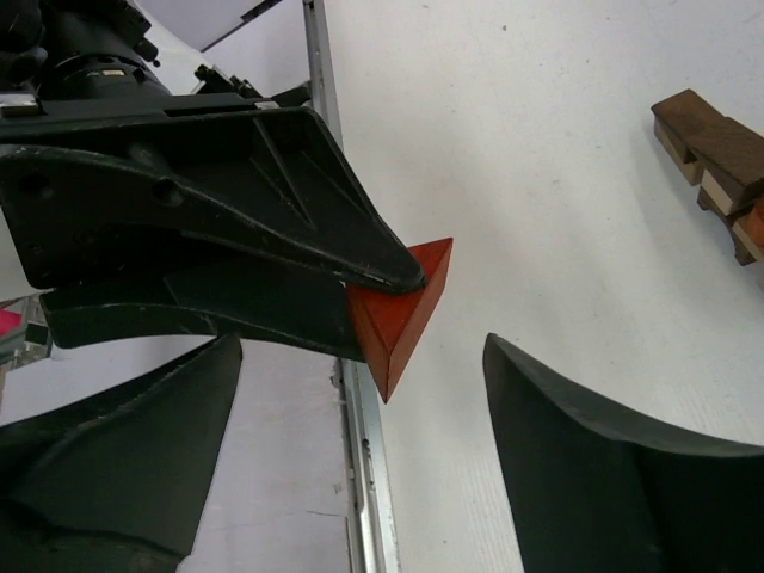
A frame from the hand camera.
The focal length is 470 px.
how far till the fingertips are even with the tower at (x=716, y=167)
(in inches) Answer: ~6.3 inches
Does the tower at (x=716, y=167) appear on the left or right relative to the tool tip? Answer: Right
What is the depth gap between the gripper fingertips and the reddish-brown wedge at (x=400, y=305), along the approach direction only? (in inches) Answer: ~0.4 inches
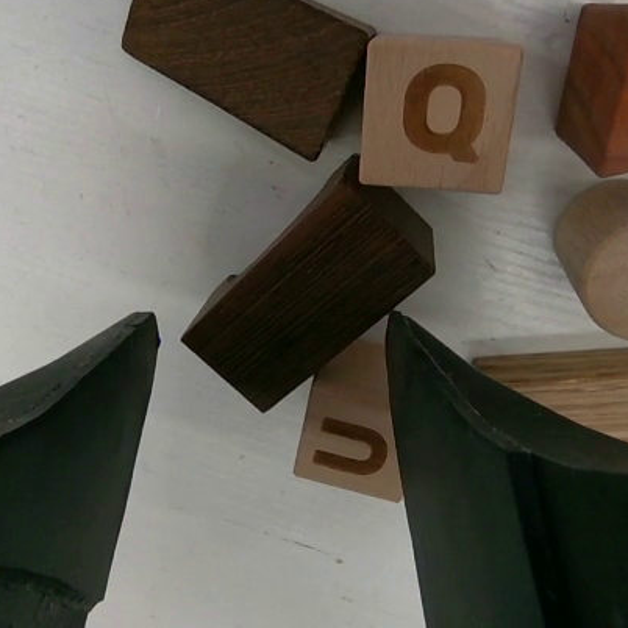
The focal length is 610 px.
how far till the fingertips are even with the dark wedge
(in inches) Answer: ~1.7 inches
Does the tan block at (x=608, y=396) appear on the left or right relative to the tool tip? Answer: Right
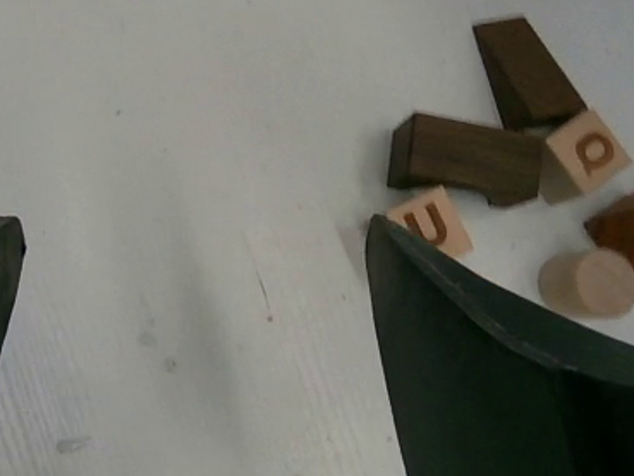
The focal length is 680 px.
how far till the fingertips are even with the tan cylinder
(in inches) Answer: ~2.3 inches
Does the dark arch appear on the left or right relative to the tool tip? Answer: Right
